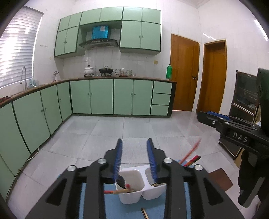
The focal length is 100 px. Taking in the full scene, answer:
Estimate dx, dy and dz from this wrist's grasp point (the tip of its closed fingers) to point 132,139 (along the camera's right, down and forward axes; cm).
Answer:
(-3.6, 31.3, 126.3)

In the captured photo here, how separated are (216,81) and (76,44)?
320.6 centimetres

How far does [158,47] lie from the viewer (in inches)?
63.89

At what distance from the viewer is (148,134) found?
5.058 feet

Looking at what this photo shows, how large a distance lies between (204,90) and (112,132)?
2510mm

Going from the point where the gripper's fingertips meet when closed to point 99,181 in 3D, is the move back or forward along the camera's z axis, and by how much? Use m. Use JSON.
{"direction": "back", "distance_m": 0.071}

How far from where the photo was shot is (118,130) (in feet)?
5.223

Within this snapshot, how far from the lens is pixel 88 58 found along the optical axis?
1992 millimetres

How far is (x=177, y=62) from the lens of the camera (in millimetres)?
2129

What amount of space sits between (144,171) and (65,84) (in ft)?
6.638

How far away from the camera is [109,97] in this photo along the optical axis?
1883mm

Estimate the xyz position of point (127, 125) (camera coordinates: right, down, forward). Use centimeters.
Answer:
(-11.0, 18.6, 174.8)

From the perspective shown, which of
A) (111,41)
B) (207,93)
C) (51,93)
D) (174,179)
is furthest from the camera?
(207,93)

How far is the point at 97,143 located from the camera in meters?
1.250

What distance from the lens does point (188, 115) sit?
7.690 ft

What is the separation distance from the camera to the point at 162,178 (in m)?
0.069

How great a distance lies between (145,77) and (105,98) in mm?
863

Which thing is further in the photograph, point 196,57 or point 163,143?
point 196,57

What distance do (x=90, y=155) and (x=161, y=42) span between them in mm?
2590

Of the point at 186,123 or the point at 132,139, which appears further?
the point at 186,123

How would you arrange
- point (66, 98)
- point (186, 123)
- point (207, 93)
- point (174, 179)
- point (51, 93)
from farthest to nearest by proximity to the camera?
point (207, 93)
point (186, 123)
point (66, 98)
point (51, 93)
point (174, 179)

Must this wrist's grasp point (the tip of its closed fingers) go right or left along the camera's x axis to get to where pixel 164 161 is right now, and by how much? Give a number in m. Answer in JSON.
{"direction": "right", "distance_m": 0.027}

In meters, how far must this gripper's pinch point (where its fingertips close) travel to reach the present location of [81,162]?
1.088

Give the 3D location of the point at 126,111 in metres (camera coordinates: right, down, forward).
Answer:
(-0.156, -0.065, 2.010)

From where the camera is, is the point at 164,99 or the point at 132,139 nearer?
the point at 132,139

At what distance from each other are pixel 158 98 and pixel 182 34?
188.7cm

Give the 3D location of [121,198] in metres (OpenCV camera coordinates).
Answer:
(-0.034, 0.227, 0.210)
